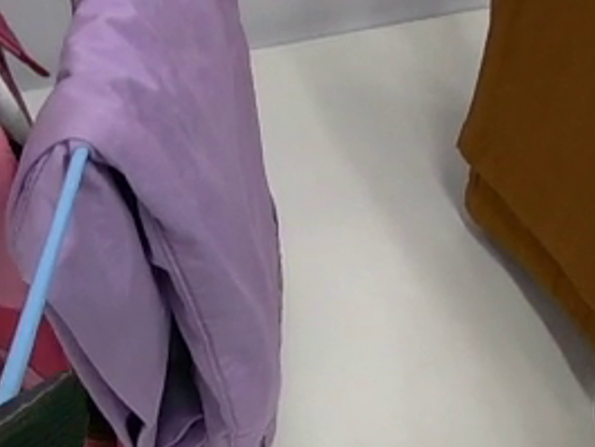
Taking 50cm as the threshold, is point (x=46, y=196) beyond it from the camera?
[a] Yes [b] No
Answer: [b] No
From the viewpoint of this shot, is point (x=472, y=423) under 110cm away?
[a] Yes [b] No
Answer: [a] Yes
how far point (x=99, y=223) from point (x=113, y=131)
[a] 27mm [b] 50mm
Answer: [a] 27mm
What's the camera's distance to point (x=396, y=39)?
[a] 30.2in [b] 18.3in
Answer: [a] 30.2in
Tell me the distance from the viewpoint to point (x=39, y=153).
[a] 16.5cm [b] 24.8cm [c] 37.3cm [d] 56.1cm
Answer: [b] 24.8cm
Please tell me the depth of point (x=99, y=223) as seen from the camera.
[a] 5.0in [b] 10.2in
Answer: [b] 10.2in
